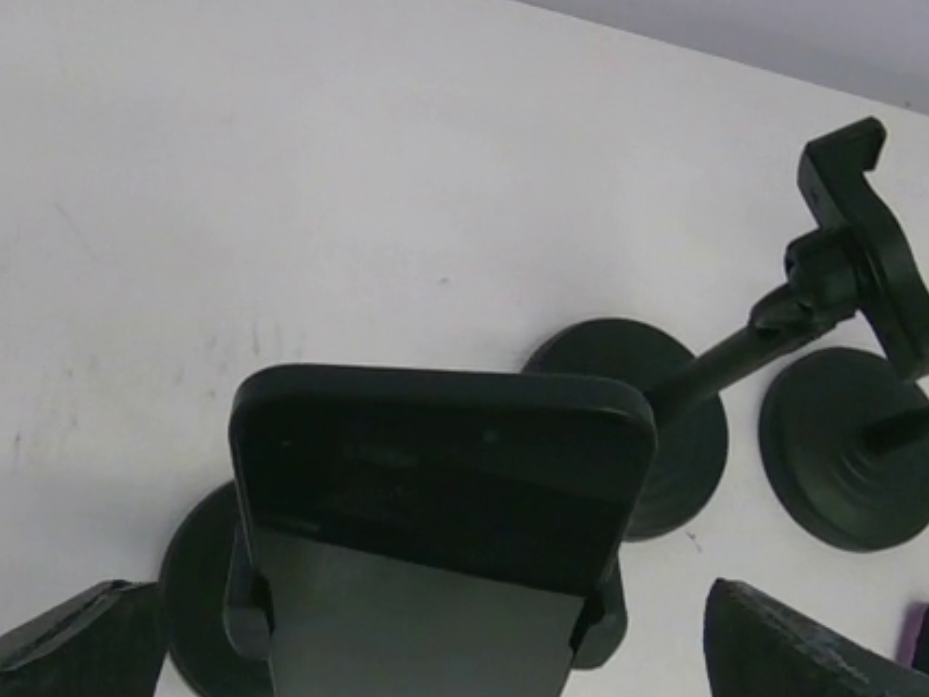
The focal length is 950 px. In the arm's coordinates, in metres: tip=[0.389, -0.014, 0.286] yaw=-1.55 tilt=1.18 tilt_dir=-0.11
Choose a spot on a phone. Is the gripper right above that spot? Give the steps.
Phone: at (439, 546)
Where the gripper would land: (346, 646)
Error right in the image ≈ 0.008 m
Error up in the image ≈ 0.015 m
Image right, in the arm's axes = (cos(yaw), sin(yaw)) = (cos(-1.55), sin(-1.55)) = (0.021, -1.000)
Image up, in the arm's axes = (-sin(yaw), cos(yaw)) = (1.000, 0.021)
Move = error right × image right + error up × image up = 0.008 × (0.021, -1.000) + 0.015 × (1.000, 0.021) = (0.015, -0.008) m
New position = tip + move = (0.389, -0.014) + (0.015, -0.008) = (0.404, -0.022) m
Length of the move = √(0.015² + (-0.008)²) = 0.017 m
Lined up (within 0.02 m)? 0.017 < 0.02, so yes
